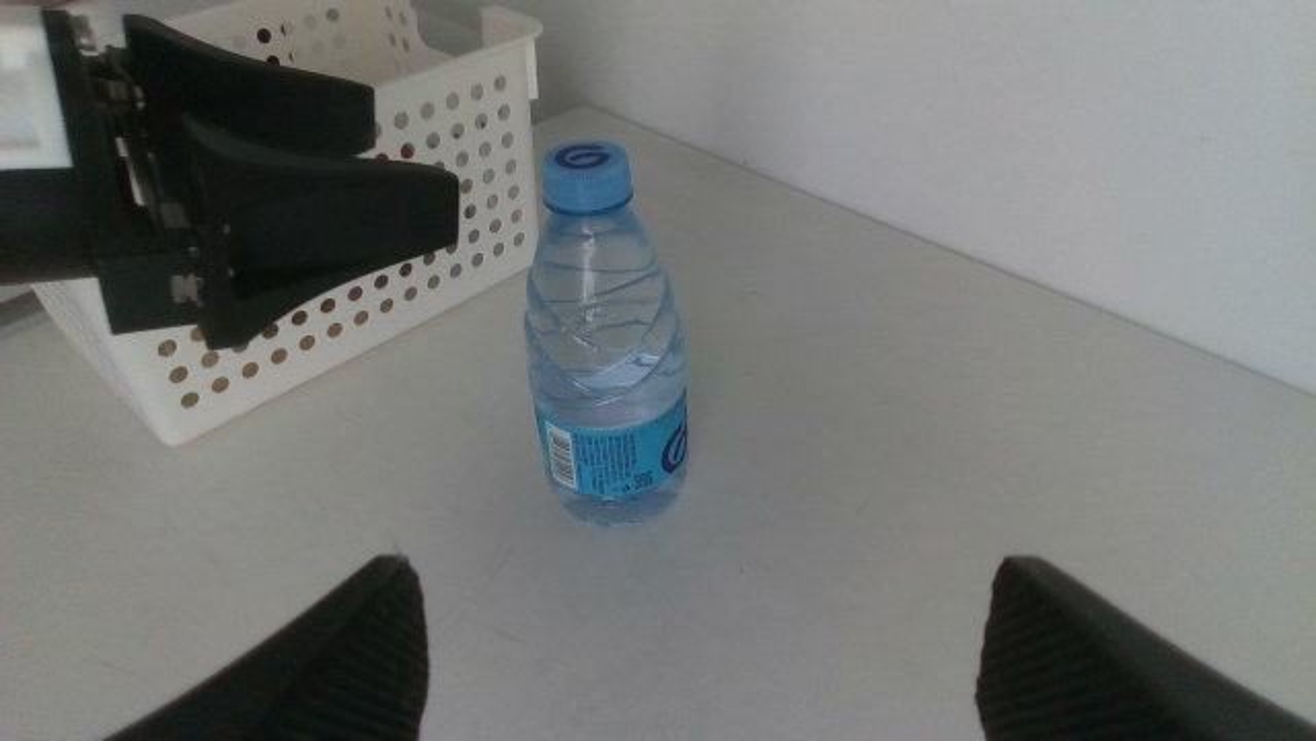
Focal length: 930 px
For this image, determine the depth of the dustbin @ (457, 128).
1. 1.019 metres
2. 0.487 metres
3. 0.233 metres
2
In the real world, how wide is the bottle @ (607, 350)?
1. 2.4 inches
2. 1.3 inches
1
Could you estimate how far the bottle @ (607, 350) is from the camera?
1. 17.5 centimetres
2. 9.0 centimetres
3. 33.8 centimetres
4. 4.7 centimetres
3
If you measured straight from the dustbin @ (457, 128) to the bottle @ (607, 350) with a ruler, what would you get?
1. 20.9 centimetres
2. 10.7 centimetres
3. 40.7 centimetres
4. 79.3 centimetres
1
